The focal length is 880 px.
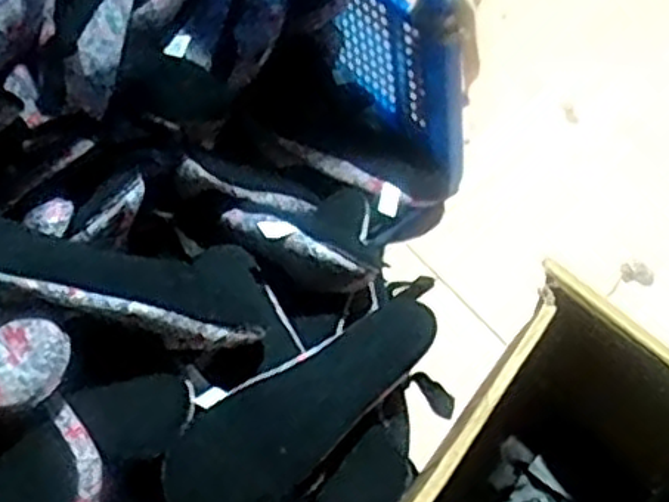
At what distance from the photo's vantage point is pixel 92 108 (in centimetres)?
85.0

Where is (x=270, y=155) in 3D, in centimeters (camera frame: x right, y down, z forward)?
(-7.0, -10.6, 98.9)

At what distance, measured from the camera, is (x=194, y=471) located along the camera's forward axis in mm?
695

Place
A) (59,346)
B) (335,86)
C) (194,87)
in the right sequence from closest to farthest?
(59,346), (194,87), (335,86)

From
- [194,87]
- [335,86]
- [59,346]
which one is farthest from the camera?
[335,86]

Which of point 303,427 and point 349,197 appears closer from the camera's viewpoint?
point 303,427

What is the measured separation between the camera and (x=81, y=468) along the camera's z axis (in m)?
0.67

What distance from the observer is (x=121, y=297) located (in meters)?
0.69

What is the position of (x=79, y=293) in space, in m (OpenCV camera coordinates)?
(-0.193, 0.032, 0.681)

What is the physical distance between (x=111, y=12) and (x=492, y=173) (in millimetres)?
507

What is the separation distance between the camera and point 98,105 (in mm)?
854

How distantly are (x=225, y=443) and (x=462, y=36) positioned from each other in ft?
1.57

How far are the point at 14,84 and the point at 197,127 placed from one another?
18.1 cm

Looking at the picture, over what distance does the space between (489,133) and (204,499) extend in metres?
0.65

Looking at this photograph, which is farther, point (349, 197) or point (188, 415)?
point (349, 197)

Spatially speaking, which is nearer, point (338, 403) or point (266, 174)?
point (338, 403)

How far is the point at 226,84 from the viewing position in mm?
971

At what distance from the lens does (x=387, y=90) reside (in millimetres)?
1078

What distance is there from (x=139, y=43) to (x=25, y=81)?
0.12 m

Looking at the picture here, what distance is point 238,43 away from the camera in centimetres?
98.0

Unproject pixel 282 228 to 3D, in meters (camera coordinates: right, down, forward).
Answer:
(-0.047, -0.021, 0.813)

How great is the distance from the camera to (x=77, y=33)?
0.88 meters

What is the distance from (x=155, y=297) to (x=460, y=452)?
0.855 feet
